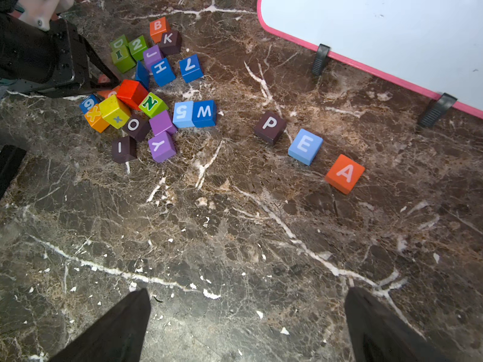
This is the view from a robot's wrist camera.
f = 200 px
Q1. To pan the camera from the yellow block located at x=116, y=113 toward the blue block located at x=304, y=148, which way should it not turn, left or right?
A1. left

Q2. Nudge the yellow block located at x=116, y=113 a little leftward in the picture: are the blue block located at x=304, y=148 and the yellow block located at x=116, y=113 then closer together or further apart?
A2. further apart

